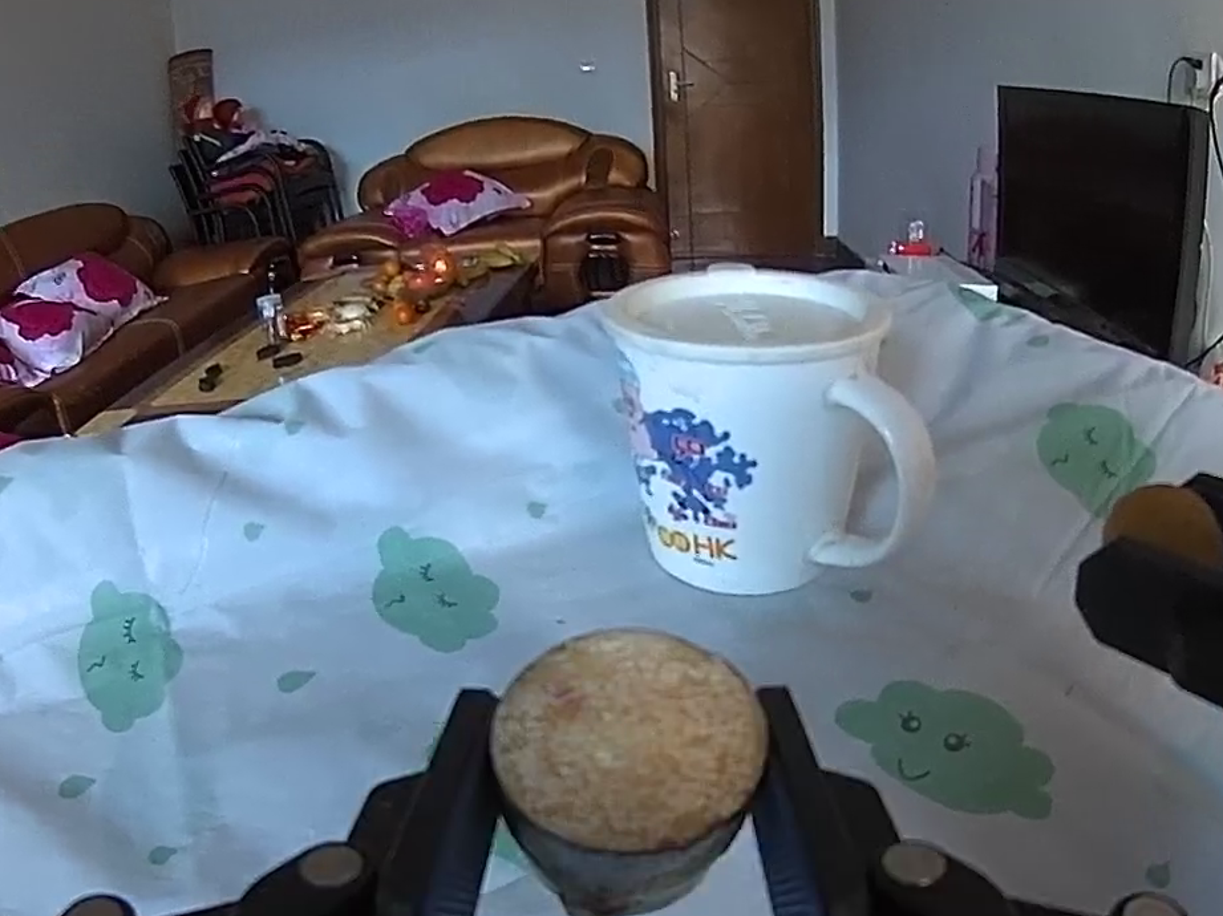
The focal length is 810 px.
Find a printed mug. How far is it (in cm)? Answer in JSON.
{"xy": [752, 392], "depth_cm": 23.9}
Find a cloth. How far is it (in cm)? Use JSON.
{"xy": [140, 661], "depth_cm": 25.7}
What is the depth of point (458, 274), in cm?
201.0
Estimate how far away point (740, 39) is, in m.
3.614
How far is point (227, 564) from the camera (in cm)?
28.5
